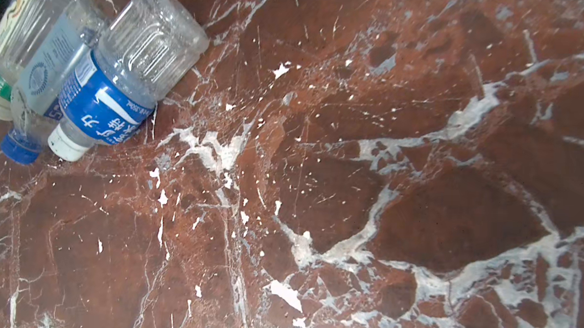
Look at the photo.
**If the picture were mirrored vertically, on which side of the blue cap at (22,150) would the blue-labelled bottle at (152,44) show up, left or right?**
Right

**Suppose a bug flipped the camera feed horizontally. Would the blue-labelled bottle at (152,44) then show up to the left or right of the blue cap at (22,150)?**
Left

